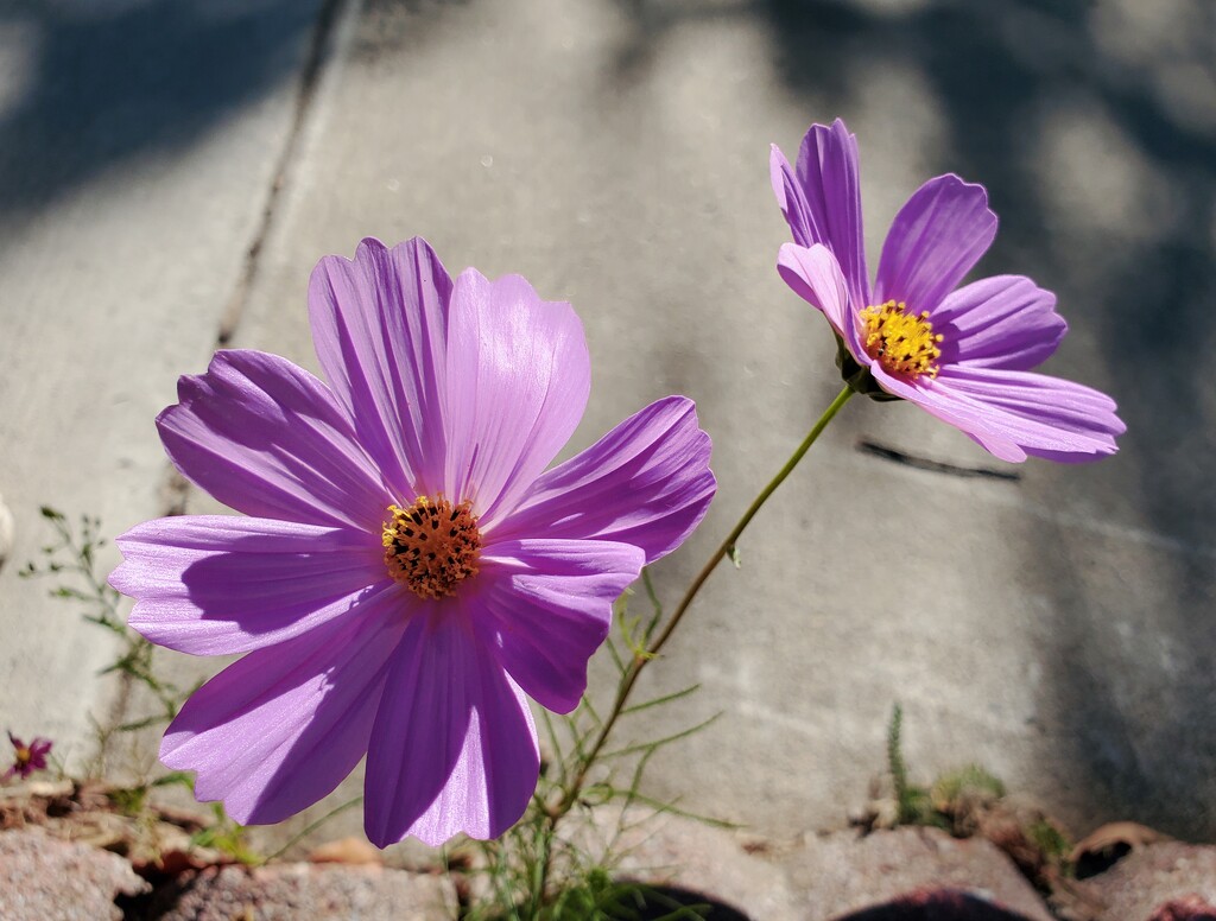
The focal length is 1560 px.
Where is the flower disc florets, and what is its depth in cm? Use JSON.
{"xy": [432, 546], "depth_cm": 20.3}
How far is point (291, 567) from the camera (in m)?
0.197
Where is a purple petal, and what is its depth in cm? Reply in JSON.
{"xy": [241, 578], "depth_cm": 19.2}
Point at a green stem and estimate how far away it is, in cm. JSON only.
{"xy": [689, 601], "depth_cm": 20.7}
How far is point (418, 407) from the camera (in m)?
0.205
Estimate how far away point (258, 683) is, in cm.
18.9
